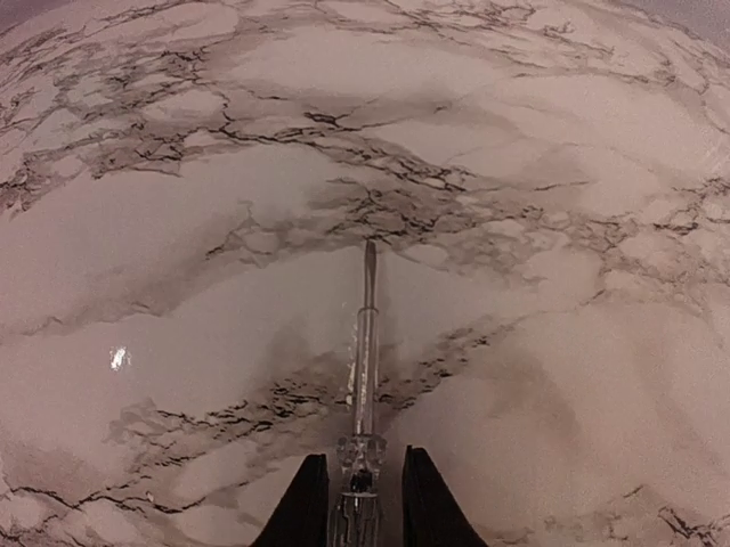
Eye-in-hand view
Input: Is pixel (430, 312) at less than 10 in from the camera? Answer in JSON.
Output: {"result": true}
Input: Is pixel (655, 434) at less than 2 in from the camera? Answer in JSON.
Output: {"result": false}
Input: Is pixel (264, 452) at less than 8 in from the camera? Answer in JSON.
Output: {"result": true}
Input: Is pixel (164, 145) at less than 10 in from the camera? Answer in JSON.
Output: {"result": true}
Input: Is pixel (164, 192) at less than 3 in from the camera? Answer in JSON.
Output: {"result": false}
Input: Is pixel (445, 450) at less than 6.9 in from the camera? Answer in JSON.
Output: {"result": true}
